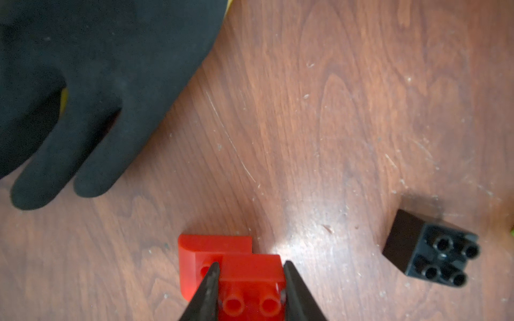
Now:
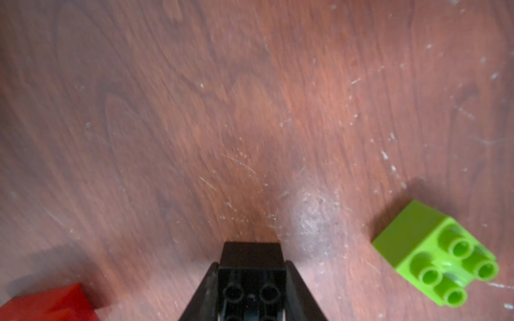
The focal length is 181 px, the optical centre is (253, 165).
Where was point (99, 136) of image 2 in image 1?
[311, 107]
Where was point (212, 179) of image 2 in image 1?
[395, 157]
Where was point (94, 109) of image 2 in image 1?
[315, 83]
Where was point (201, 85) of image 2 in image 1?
[409, 79]
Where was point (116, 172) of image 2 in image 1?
[316, 139]
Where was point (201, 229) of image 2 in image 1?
[373, 200]
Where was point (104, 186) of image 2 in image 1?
[302, 150]
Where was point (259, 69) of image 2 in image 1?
[457, 74]
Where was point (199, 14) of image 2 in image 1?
[423, 25]
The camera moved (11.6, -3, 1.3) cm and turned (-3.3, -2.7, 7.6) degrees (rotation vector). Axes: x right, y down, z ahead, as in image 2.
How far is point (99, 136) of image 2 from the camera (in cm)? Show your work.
Same point in image 1: (311, 107)
Lens distortion: small
With the camera's turn undone = (311, 107) rotated by (3.3, 2.7, -7.6) degrees = (313, 86)
Disparity in x = 313 - 99 = 214 px
Pixels from centre = 313 - 253 = 60 px
Depth = (focal length × move right - pixels from centre × move ahead) / disparity = (181 × 11.6 - 60 × 1.3) / 214 = (2099.6 - 78) / 214 = 2021.6 / 214 = 9.4 cm
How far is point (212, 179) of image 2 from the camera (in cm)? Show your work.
Same point in image 1: (395, 157)
Lens distortion: small
With the camera's turn undone = (395, 157) rotated by (3.3, 2.7, -7.6) degrees = (407, 126)
Disparity in x = 407 - 212 = 195 px
Pixels from centre = 407 - 253 = 154 px
Depth = (focal length × move right - pixels from centre × move ahead) / disparity = (181 × 11.6 - 154 × 1.3) / 195 = (2099.6 - 200.2) / 195 = 1899.4 / 195 = 9.7 cm
